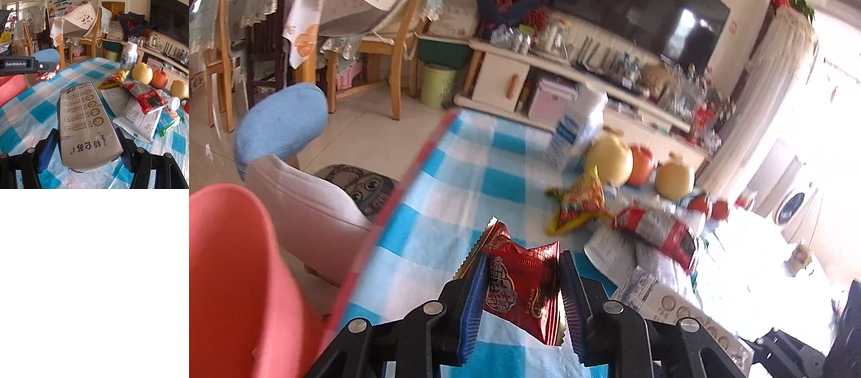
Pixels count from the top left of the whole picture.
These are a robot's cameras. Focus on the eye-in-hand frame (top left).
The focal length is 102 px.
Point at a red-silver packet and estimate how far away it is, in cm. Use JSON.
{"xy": [146, 96], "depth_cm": 19.2}
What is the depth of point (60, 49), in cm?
124.7
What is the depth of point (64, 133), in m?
0.098
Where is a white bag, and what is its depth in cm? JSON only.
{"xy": [139, 121], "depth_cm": 18.6}
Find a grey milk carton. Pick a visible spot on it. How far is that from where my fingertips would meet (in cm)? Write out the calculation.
Where the fingertips would meet: at (86, 131), depth ≈ 12.9 cm
Grey milk carton: at (87, 125), depth ≈ 10.0 cm
Forward = object depth − fingertip depth = 10.0 − 12.9 = -2.9 cm
Right of the fingertips ≈ 0.1 cm
Down from the fingertips ≈ -1.5 cm
Straight-line distance = √(forward² + right² + down²) = √((-2.9)² + 0.1² + (-1.5)²) = 3.3 cm
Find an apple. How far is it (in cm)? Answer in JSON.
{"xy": [159, 78], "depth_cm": 29.9}
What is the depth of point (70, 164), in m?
0.076
